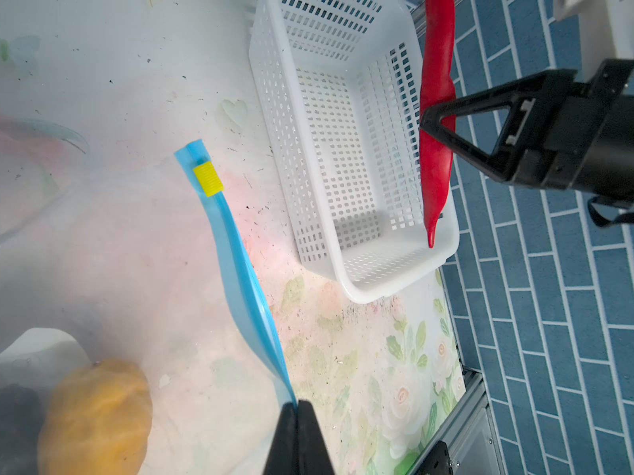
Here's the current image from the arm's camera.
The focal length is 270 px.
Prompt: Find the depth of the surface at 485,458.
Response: Approximately 60.3 centimetres

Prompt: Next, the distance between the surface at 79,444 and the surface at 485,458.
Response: Approximately 77.7 centimetres

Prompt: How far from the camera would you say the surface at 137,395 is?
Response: Approximately 21.0 centimetres

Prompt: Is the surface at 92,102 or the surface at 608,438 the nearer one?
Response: The surface at 92,102

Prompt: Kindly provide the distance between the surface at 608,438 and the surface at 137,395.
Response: Approximately 77.1 centimetres

